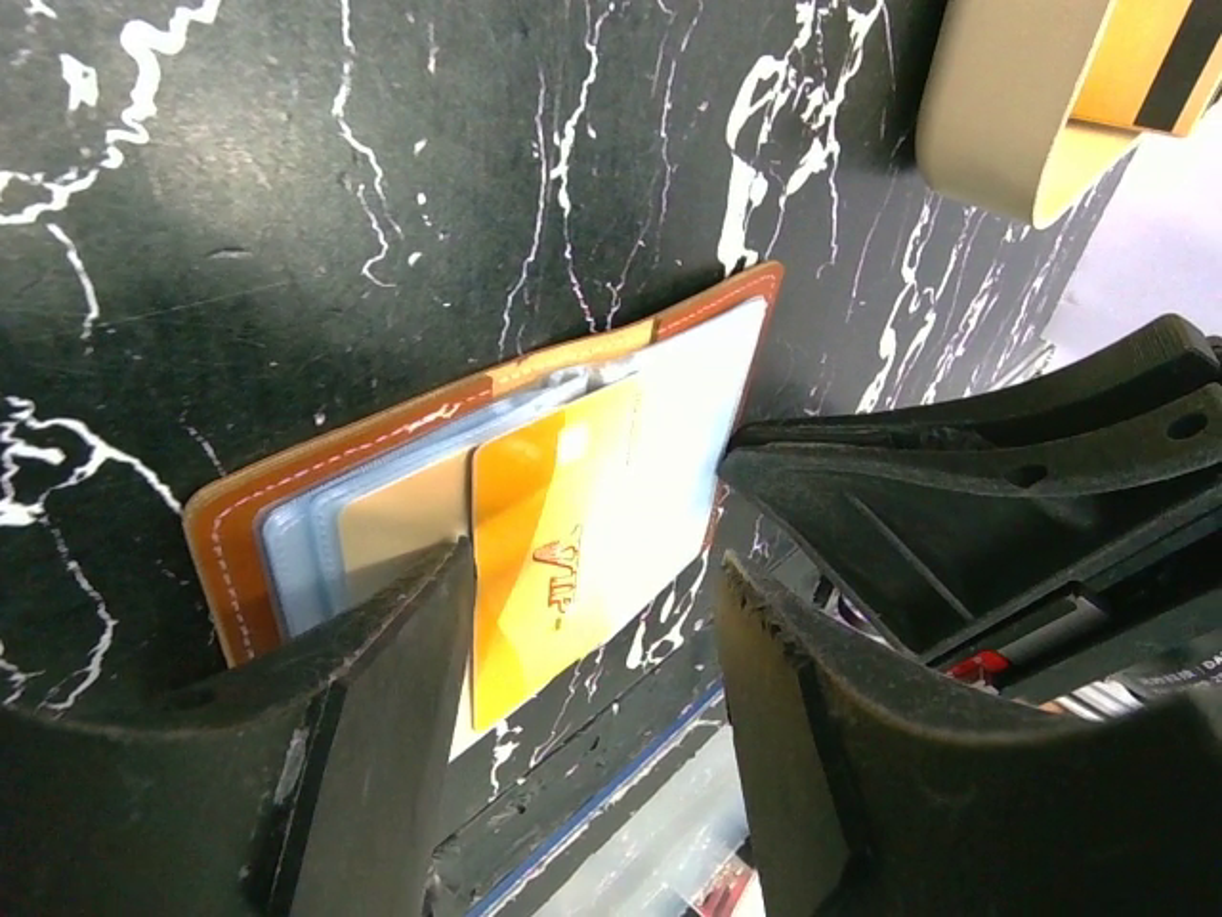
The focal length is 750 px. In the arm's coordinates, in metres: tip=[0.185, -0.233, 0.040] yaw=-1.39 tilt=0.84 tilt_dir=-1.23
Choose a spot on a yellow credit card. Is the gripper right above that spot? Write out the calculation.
Yellow credit card: pixel (548, 478)
Where the gripper would land: (525, 513)
Gap right in the image: about 0.007 m
Gap up in the image: about 0.006 m
Image right, in the arm's axes = (cos(yaw), sin(yaw)) = (cos(-1.39), sin(-1.39)) = (0.180, -0.984)
Image up, in the arm's axes = (-sin(yaw), cos(yaw)) = (0.984, 0.180)
Move = gap right * image right + gap up * image up = 0.007 * (0.180, -0.984) + 0.006 * (0.984, 0.180) = (0.007, -0.006) m
New position = tip + move = (0.185, -0.233) + (0.007, -0.006) = (0.192, -0.239) m
Distance to move = sqrt(0.007^2 + (-0.006)^2) = 0.009 m
Lined up (within 0.02 m)? 0.009 < 0.02, so yes
